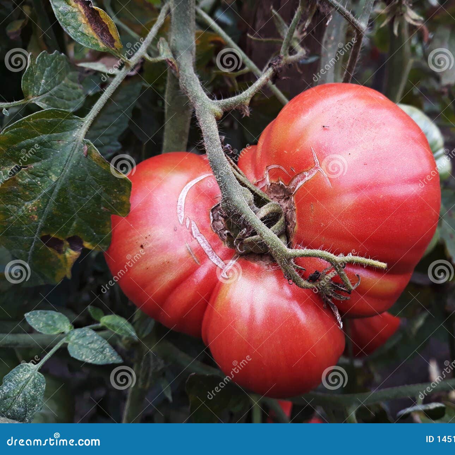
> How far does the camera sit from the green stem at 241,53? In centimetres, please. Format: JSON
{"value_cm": 26.6}
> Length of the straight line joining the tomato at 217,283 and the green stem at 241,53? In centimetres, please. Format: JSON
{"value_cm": 9.5}
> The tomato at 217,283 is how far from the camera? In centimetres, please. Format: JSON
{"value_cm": 23.4}
